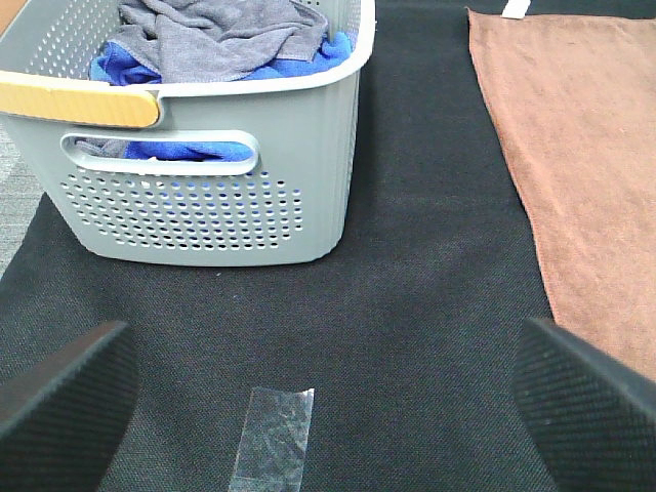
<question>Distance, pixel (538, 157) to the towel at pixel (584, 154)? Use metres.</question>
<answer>0.048 m</answer>
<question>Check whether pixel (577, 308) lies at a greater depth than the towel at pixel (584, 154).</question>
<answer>no</answer>
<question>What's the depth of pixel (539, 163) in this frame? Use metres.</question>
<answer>0.512 m</answer>
